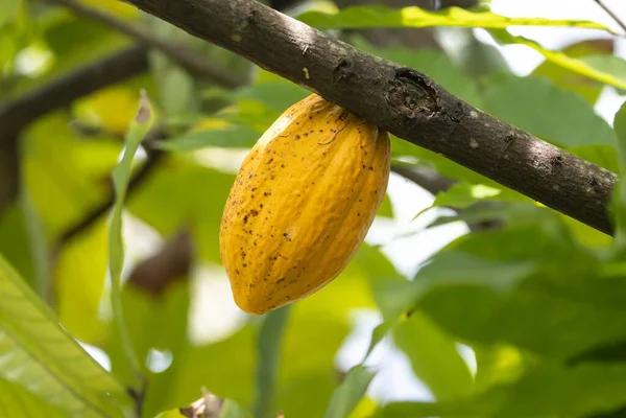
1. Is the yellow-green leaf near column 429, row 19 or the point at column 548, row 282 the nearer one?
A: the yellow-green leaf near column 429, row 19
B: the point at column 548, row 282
B
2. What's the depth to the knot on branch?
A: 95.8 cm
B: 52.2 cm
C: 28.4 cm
A
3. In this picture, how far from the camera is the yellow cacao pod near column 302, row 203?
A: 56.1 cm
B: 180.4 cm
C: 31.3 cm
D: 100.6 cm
D
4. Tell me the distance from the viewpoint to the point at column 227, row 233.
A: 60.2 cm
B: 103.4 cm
B
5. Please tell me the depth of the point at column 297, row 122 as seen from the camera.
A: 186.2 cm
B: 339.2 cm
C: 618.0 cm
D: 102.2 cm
D
